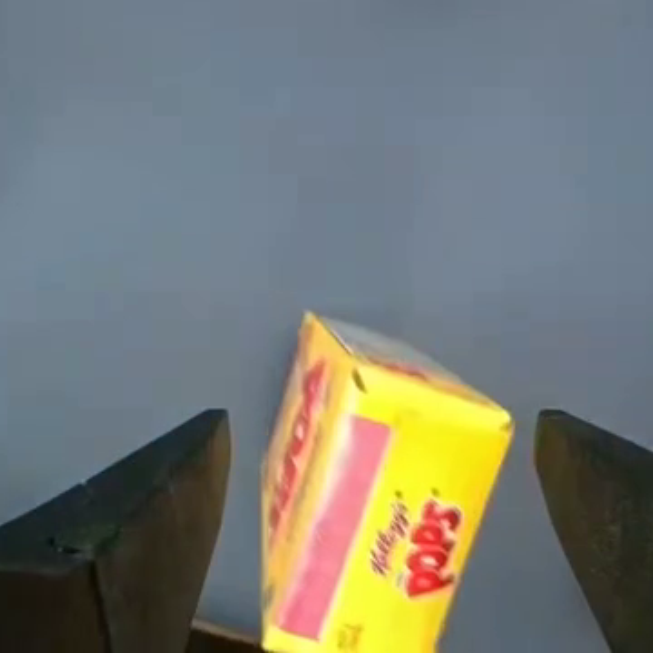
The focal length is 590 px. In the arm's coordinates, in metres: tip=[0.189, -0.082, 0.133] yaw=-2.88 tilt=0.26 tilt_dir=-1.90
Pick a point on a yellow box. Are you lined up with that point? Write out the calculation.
Yellow box: pixel (370, 490)
Spot straight below the gripper: (369, 414)
Error right in the image: about 0.000 m
Error up in the image: about -0.016 m
Image right, in the arm's axes = (cos(yaw), sin(yaw)) = (cos(-2.88), sin(-2.88)) = (-0.966, -0.259)
Image up, in the arm's axes = (-sin(yaw), cos(yaw)) = (0.259, -0.966)
Move = error right * image right + error up * image up = 0.000 * (-0.966, -0.259) + (-0.016) * (0.259, -0.966) = (-0.004, 0.015) m
New position = tip + move = (0.189, -0.082) + (-0.004, 0.015) = (0.185, -0.067) m
Distance to move = sqrt((-0.004)^2 + 0.015^2) = 0.016 m
Lined up (within 0.02 m)? 0.016 < 0.02, so yes
